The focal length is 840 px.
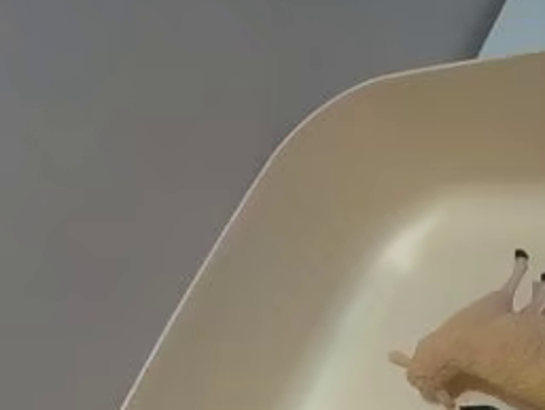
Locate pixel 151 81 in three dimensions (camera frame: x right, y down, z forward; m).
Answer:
(-0.046, -0.046, 0.326)

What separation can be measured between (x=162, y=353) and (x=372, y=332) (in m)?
0.091

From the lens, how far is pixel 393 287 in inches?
14.25

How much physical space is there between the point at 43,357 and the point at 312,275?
0.125 metres

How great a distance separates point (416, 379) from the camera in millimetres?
314

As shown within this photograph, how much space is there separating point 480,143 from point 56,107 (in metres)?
0.170

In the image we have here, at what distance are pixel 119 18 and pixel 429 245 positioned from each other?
162 millimetres

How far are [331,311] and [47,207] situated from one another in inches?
5.30

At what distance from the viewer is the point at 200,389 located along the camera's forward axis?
1.072ft

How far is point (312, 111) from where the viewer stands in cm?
38.4

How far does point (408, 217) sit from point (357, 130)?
0.049 meters

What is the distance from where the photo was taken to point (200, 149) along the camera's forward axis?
0.342 metres

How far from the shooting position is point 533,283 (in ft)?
1.044

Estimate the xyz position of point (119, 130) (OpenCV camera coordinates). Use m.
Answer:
(-0.057, -0.027, 0.316)

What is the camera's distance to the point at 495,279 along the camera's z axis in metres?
0.334

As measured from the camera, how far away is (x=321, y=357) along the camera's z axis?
354mm

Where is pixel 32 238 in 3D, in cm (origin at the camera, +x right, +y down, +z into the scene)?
(-8.4, 1.2, 29.2)

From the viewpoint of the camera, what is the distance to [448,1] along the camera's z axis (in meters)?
0.456
